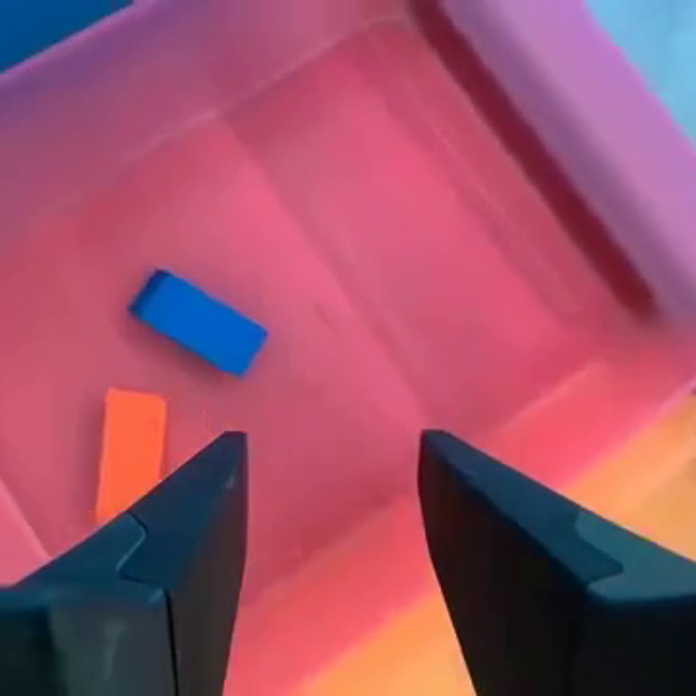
Operator: In standard image coordinates, where y grows downward, which of the blue eraser at pixel x=200, y=318 or the orange-red eraser at pixel x=132, y=445 has the smaller y value?
(1) the orange-red eraser (2) the blue eraser
Robot: (2)
Operator: Which of the blue eraser at pixel x=200, y=318 or the orange-red eraser at pixel x=132, y=445 sits with a smaller gap to the image's lower border?
(1) the blue eraser (2) the orange-red eraser
Robot: (2)
